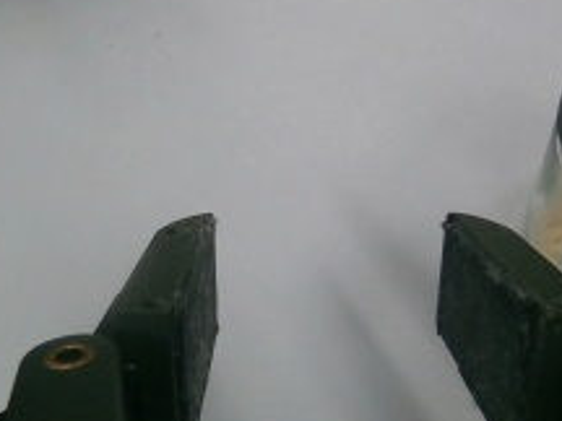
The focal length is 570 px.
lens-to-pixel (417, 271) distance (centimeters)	16.2
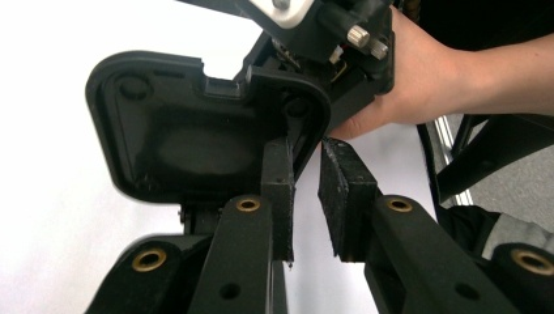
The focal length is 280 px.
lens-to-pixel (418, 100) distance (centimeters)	17.3
